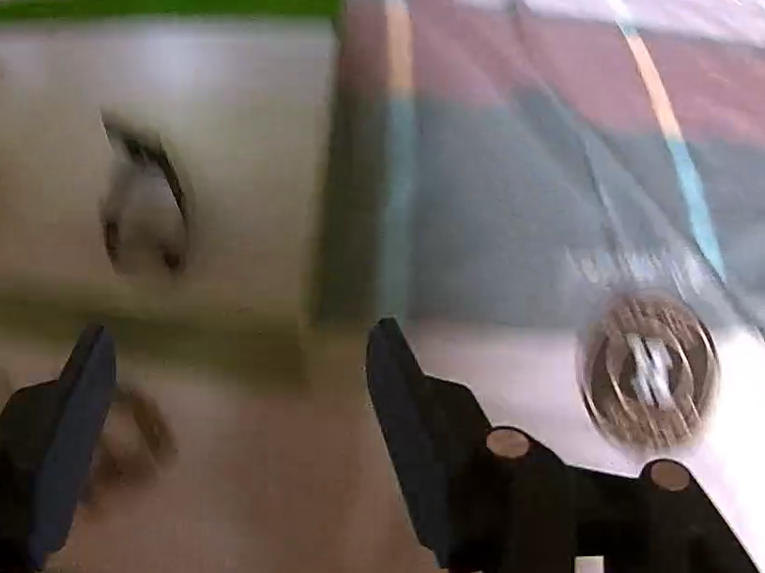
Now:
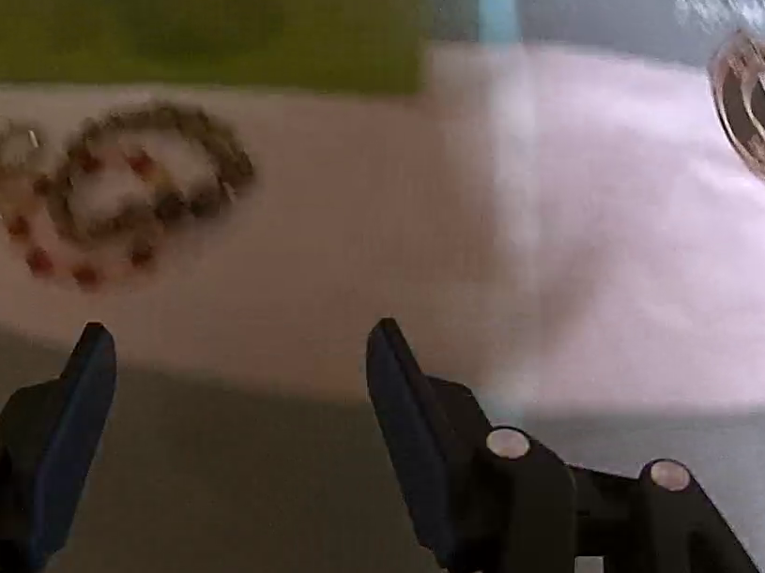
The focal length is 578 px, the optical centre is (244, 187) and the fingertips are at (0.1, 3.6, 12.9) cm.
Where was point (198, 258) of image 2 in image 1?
[130, 513]
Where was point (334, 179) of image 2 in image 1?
[235, 458]
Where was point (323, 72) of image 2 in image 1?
[229, 371]
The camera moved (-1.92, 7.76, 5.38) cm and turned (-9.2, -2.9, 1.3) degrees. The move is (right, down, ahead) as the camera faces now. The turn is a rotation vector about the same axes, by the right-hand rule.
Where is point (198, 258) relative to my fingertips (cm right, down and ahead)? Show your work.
In image 1: (130, 513)
Lens distortion: too large to triangulate
Estimated depth ≈ 17.8 cm
Right of the camera = (x − centre x) × depth / focal length = (198 − 244) × 17.8 / 578 = -1.4 cm
Down from the camera = (y − centre y) × depth / focal length = (258 − 187) × 17.8 / 578 = 2.2 cm
Offset = (right, down, depth) − fingertips = (-1.4, 2.2, 17.8) − (0.1, 3.6, 12.9) = (-1.5, -1.4, 4.9) cm
Would closing now pinch that exact spot? no
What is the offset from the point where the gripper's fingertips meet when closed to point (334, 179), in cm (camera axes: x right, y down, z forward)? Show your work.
In image 1: (235, 458)
Lens distortion: too large to triangulate
Estimated depth ≈ 18.3 cm
Right of the camera = (x − centre x) × depth / focal length = (334 − 244) × 18.3 / 578 = 2.8 cm
Down from the camera = (y − centre y) × depth / focal length = (179 − 187) × 18.3 / 578 = -0.3 cm
Offset = (right, down, depth) − fingertips = (2.8, -0.3, 18.3) − (0.1, 3.6, 12.9) = (2.7, -3.9, 5.4) cm
Would closing now pinch that exact spot? no
